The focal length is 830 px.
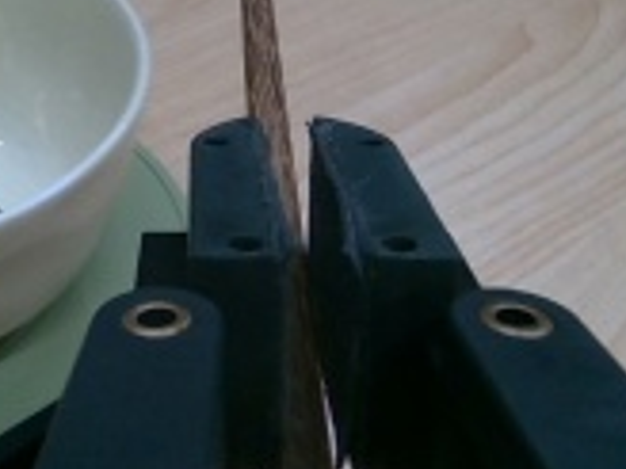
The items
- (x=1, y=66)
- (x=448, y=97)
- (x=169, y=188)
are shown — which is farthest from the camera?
(x=448, y=97)

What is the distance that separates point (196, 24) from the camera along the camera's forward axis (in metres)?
0.31

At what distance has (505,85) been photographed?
0.32 metres

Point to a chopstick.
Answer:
(261, 9)

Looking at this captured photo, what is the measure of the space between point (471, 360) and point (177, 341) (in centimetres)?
2.4

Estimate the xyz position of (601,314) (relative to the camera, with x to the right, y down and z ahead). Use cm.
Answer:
(7.9, 2.1, 24.5)

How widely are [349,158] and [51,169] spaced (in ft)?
0.49

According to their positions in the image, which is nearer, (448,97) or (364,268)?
(364,268)

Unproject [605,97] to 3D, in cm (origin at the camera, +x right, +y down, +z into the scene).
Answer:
(10.7, -5.2, 32.1)

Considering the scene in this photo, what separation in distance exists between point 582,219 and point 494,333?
0.21 meters

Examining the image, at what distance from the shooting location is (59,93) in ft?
0.70

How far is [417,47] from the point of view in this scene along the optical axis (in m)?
0.33

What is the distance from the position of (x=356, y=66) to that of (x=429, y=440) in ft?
0.79

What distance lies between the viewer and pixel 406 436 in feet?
0.28

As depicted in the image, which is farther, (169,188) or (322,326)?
(169,188)

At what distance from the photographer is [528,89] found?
317 millimetres

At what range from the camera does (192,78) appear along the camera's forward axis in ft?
0.95

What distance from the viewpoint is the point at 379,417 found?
8.3 centimetres
